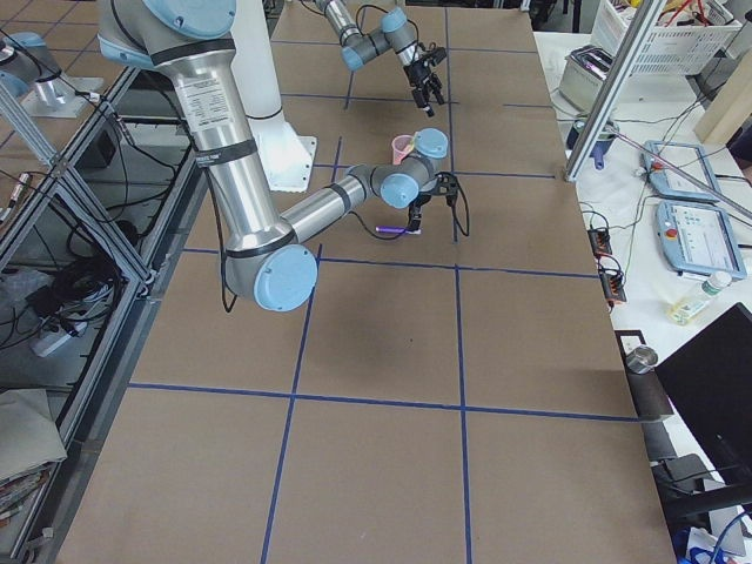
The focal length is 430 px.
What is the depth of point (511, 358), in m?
1.081
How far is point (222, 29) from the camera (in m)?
0.569
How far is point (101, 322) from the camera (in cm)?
195.4
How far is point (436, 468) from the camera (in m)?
0.934
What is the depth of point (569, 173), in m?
1.422
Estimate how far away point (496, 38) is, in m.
1.986
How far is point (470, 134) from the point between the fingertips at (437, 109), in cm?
20.4
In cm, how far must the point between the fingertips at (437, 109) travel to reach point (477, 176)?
25.8
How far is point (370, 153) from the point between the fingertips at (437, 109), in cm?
26.7
